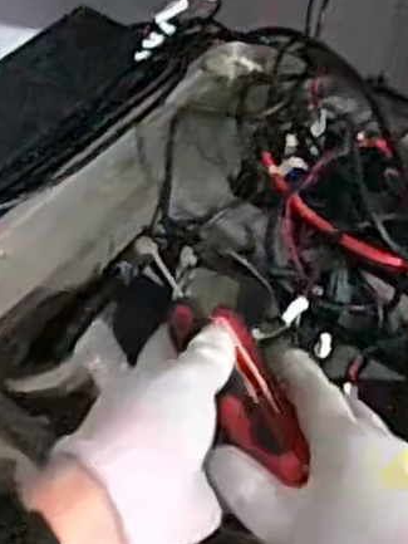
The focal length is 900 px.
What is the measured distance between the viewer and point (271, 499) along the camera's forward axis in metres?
0.37

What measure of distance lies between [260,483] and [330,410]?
0.04 metres

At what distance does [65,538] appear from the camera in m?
0.33

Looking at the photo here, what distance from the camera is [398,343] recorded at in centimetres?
53.1

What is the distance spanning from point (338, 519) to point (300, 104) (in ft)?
1.14

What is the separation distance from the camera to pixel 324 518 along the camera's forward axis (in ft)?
1.17

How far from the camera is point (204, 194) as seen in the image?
2.055 feet

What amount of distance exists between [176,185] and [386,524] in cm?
33.8

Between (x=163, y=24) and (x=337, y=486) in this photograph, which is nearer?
(x=337, y=486)

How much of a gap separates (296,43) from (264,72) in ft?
0.12

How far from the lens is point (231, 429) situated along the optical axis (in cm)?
41.5

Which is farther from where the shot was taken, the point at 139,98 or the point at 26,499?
the point at 139,98

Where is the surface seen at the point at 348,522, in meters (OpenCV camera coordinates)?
(0.056, 0.097, 0.350)

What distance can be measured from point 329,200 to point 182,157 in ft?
0.41

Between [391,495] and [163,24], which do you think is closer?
[391,495]

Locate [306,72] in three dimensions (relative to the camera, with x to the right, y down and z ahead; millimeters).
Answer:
(70, -138, 635)

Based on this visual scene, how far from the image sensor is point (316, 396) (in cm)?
39.4

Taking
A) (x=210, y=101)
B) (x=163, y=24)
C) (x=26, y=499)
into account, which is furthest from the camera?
(x=163, y=24)

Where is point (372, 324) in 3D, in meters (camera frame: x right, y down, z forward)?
(0.102, 0.033, 0.555)

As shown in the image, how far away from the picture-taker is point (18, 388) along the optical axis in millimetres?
518

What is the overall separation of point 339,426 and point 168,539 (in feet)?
0.28

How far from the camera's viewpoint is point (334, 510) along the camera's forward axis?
1.165ft

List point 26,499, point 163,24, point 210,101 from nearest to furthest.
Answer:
1. point 26,499
2. point 210,101
3. point 163,24
